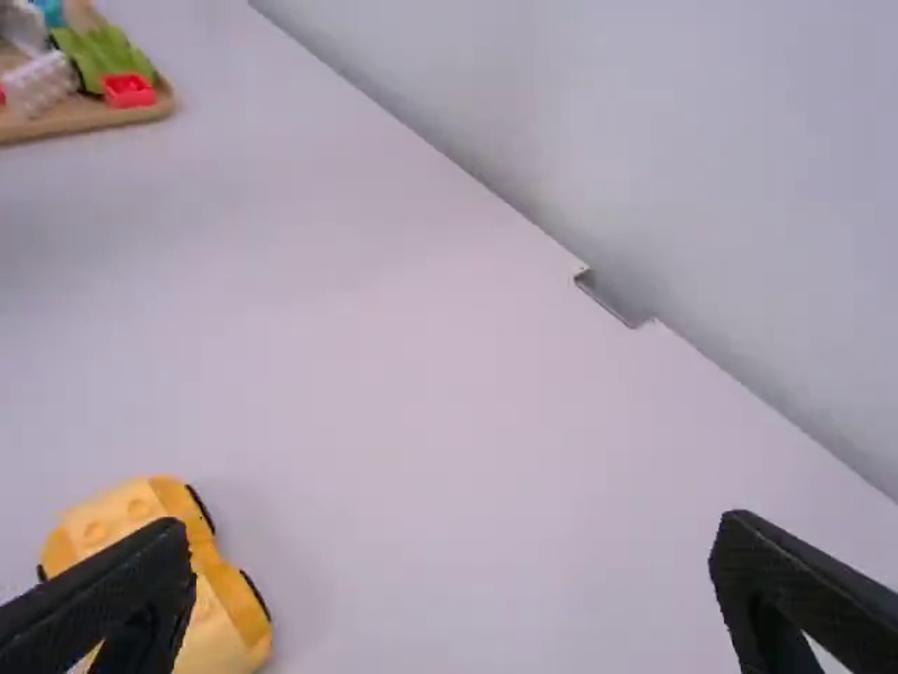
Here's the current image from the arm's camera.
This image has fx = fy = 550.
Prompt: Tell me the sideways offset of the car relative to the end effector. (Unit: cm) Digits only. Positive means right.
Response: -8.1

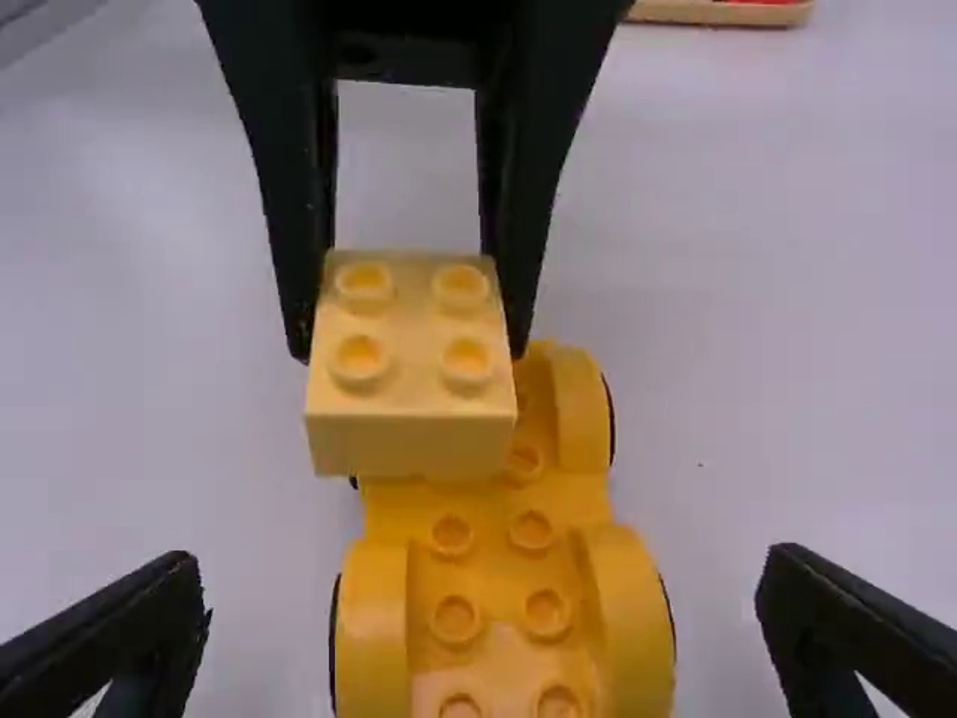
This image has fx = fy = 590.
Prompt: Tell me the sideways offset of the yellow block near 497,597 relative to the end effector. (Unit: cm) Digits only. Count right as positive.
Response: 0.2

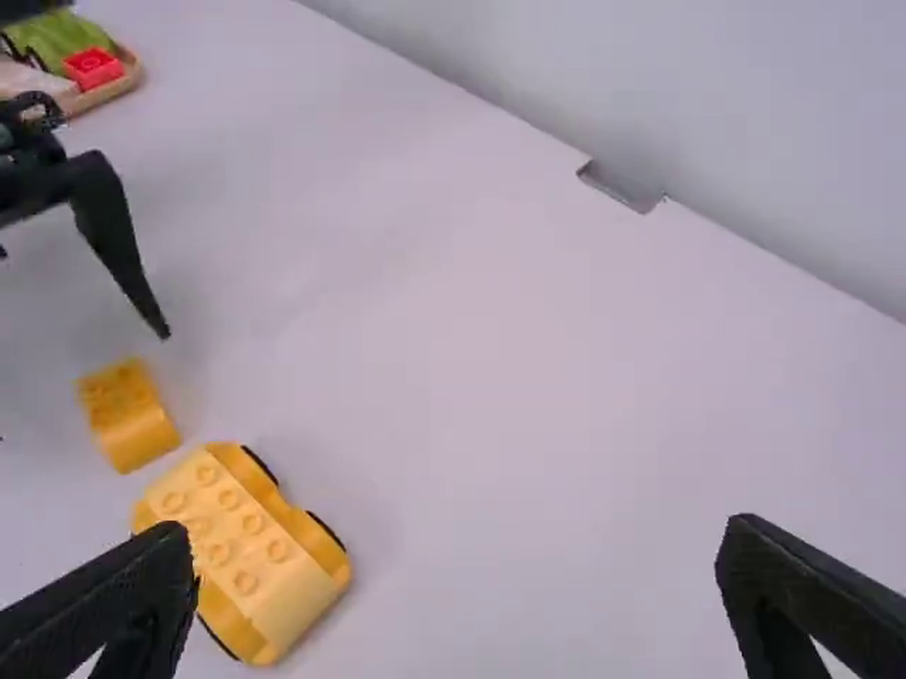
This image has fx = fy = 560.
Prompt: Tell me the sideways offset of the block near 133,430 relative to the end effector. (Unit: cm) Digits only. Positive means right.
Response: -15.8

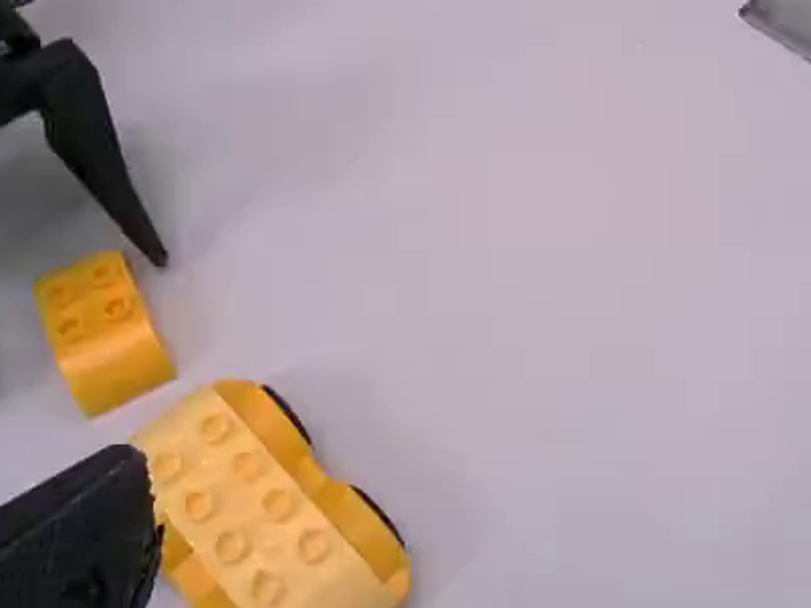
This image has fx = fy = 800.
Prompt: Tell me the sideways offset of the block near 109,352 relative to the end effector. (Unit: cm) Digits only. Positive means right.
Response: -14.5

